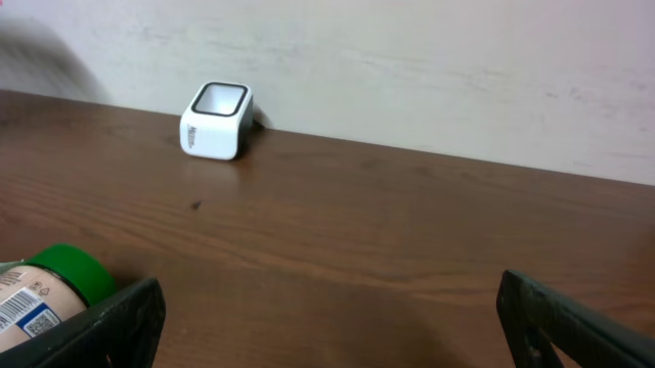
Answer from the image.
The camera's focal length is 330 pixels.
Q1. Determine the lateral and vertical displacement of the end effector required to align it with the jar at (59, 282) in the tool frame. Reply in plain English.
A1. In the gripper's own frame, pointing the fingers straight at the jar at (59, 282) calls for a shift of 173 mm to the left and 77 mm down.

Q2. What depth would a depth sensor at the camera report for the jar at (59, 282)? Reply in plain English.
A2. From the lens, the jar at (59, 282) is about 214 mm away.

